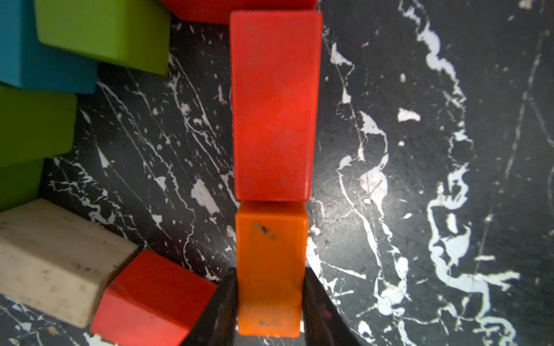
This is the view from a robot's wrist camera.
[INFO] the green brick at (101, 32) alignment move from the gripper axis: 5.4 cm to the left, 9.7 cm up
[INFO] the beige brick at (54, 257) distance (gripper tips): 10.3 cm
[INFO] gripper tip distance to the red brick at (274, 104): 7.7 cm
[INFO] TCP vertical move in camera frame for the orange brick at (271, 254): up
